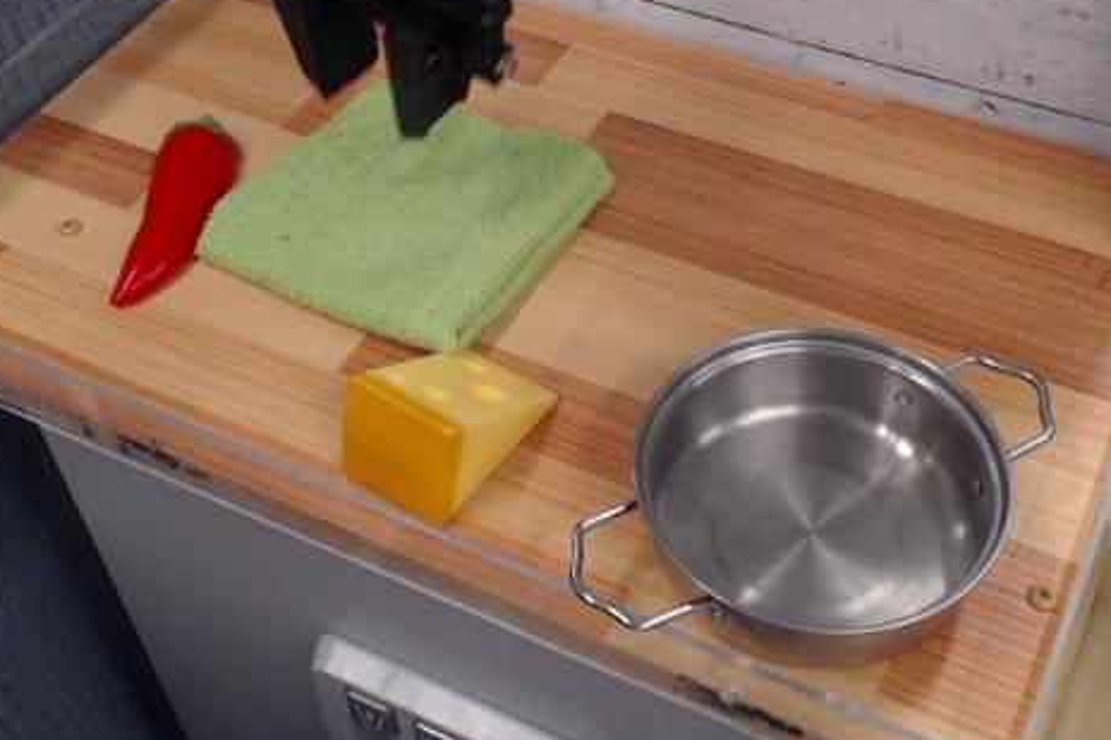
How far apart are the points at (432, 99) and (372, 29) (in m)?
0.055
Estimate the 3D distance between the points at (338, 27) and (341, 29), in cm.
0.2
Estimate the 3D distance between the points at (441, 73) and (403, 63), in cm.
1.2
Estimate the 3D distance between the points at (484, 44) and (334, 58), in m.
0.074
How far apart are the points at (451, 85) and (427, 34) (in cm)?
4.1
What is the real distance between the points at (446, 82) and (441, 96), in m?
0.005
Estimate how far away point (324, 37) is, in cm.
45.7
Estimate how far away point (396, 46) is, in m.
0.423
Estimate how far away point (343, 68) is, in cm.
47.4
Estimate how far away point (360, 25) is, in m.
0.470
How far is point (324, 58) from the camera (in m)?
0.462
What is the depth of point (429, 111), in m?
0.441
